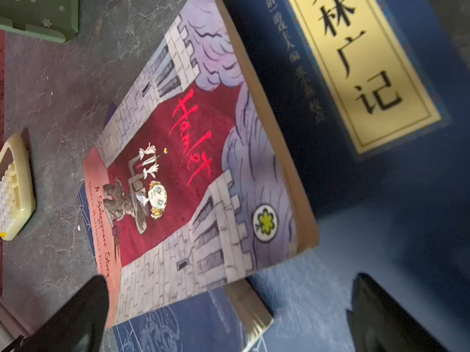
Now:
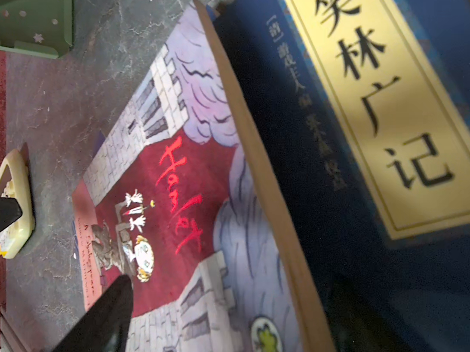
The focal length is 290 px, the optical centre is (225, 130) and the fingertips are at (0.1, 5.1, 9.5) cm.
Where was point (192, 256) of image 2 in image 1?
[203, 182]
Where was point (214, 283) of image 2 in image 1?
[222, 195]
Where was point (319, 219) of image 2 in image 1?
[304, 147]
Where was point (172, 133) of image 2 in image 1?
[185, 88]
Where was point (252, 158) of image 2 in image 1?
[254, 90]
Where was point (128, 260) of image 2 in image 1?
[141, 205]
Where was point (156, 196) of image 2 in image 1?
[169, 144]
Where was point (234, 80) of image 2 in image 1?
[238, 37]
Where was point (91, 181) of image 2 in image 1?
[104, 146]
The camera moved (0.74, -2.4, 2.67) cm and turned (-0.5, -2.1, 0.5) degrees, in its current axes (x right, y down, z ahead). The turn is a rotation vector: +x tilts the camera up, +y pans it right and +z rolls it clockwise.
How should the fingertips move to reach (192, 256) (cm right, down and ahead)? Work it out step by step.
Match in image 1: (203, 182)
Lens distortion: small
Corrected for the turn = (203, 182) rotated by (0.5, 2.1, -0.5) degrees = (214, 179)
Parallax in y = 179 − 256 = -77 px
Pixels from centre = 179 − 130 = 49 px
Depth = (focal length × move down − pixels from centre × move ahead) ÷ parallax = (290 × (-2.4) − 49 × 2.67) ÷ (-77) = (-696 − 130.83) ÷ (-77) = -826.83 ÷ (-77) = 10.7 cm
Right of the camera ≈ -1.2 cm
Down from the camera ≈ 4.3 cm
From the fingertips = (right, down, depth) − fingertips = (-1.2, 4.3, 10.7) − (0.1, 5.1, 9.5) = (-1.3, -0.8, 1.2) cm
If I closed now, would that point be between the fingertips? maybe
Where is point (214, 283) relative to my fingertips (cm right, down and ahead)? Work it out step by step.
Match in image 1: (222, 195)
Lens distortion: small
Corrected for the turn = (222, 195) rotated by (0.5, 2.1, -0.5) degrees = (233, 192)
Parallax in y = 192 − 283 = -91 px
Pixels from centre = 192 − 130 = 62 px
Depth = (focal length × move down − pixels from centre × move ahead) ÷ parallax = (290 × (-2.4) − 62 × 2.67) ÷ (-91) = (-696 − 165.54) ÷ (-91) = -861.54 ÷ (-91) = 9.5 cm
Right of the camera ≈ -0.3 cm
Down from the camera ≈ 4.7 cm
From the fingertips = (right, down, depth) − fingertips = (-0.3, 4.7, 9.5) − (0.1, 5.1, 9.5) = (-0.4, -0.4, 0.0) cm
If I closed now, would that point be between the fingertips? yes
